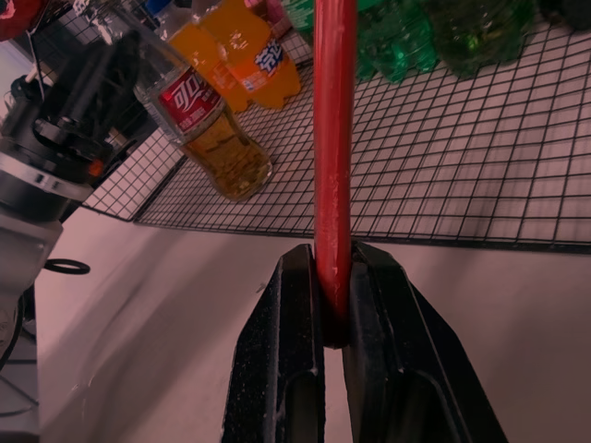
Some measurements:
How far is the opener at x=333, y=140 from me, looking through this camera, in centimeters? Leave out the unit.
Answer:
7.1
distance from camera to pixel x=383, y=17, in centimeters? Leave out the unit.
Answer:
24.9
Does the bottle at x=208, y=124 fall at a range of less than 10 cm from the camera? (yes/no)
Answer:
no
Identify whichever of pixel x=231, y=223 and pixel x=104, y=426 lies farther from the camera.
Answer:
pixel x=231, y=223
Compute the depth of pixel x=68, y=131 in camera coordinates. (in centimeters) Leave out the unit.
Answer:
22.8
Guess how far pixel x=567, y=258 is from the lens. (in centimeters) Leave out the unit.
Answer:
13.8
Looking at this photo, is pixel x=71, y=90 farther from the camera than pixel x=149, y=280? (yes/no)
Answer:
no
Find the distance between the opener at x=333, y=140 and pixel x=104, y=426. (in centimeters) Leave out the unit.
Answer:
25.8
